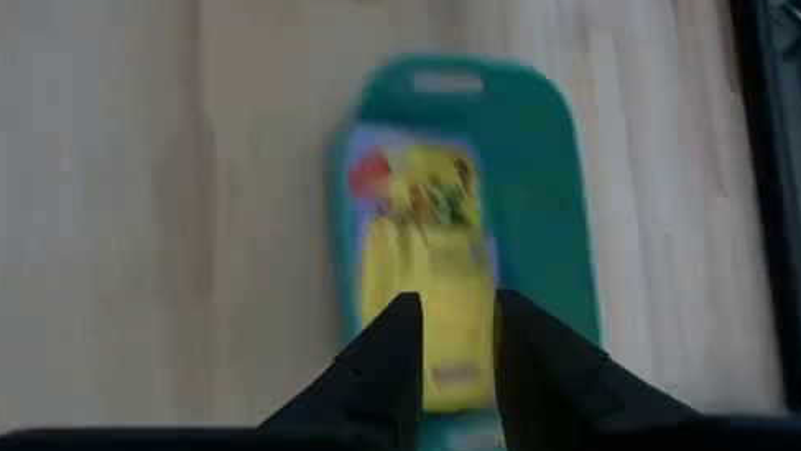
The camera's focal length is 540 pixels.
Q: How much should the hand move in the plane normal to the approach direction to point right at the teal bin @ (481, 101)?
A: The gripper should go 28 mm right and 21 mm up.
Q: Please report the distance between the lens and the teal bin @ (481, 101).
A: Close to 240 mm.
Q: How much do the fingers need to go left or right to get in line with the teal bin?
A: Estimate: 28 mm right.
